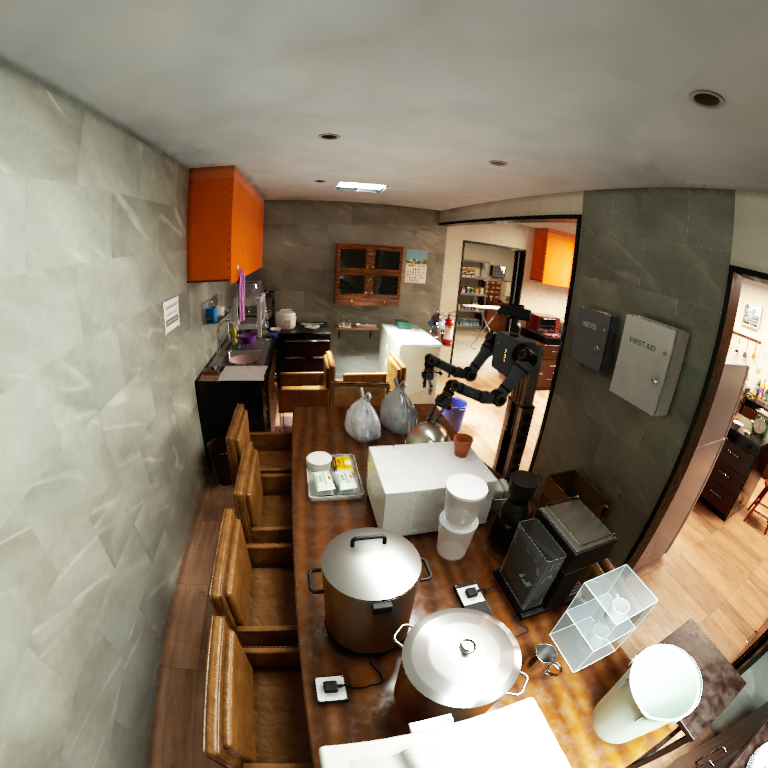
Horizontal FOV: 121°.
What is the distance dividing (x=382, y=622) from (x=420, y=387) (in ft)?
11.490

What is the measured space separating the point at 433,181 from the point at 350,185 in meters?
1.007

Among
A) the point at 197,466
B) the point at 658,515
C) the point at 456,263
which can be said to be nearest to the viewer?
the point at 658,515

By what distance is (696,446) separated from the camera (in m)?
1.441

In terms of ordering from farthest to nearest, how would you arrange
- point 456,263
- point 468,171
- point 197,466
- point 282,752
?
point 456,263 → point 197,466 → point 468,171 → point 282,752

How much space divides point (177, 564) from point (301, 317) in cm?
357.6

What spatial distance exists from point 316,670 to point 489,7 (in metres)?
1.769

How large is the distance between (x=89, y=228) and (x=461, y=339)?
25.039 feet

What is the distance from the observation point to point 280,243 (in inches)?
171.44

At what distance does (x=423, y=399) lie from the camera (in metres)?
4.316

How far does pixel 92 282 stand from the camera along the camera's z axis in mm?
1084

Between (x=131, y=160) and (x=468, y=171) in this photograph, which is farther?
(x=468, y=171)

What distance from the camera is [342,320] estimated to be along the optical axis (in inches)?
189.56

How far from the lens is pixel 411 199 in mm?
3821

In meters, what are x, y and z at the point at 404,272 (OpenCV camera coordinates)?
(0.282, -1.535, 4.854)

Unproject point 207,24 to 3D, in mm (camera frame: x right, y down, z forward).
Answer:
(-434, -883, 502)

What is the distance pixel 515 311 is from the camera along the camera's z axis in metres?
2.108

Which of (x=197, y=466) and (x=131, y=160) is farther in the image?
(x=197, y=466)

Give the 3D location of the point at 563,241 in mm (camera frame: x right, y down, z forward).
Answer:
(2730, -2168, 4792)

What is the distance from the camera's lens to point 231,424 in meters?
2.081

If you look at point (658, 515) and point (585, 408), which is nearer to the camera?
point (658, 515)

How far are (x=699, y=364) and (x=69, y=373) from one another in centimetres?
272.9

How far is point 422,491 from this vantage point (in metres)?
1.349
